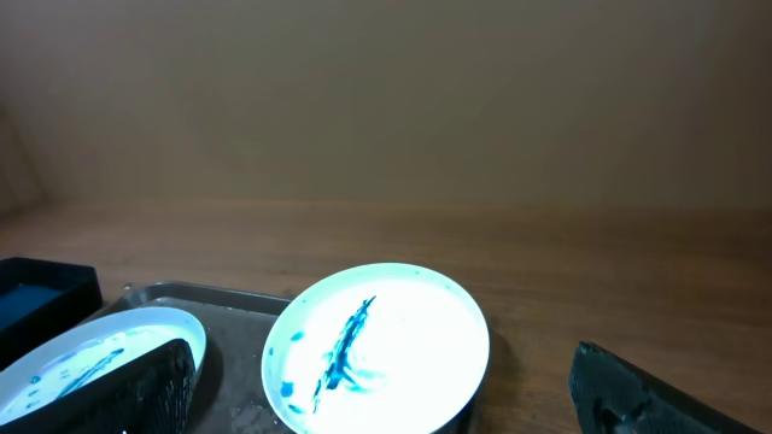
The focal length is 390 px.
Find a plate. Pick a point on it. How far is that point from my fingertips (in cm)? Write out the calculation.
Where the fingertips would meet: pixel (381, 359), depth: about 9.5 cm
Plate: pixel (376, 351), depth: about 33.2 cm
Forward = object depth - fingertip depth = 33.2 - 9.5 = 23.7 cm
Right of the fingertips: about -0.5 cm
Down from the fingertips: about 8.1 cm
Total distance = sqrt(forward^2 + right^2 + down^2) = sqrt(23.7^2 + (-0.5)^2 + 8.1^2) = 25.1 cm
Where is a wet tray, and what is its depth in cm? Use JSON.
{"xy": [237, 314], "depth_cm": 41.5}
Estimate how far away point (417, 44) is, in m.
0.541
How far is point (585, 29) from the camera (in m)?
0.484
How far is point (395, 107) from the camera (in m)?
0.589
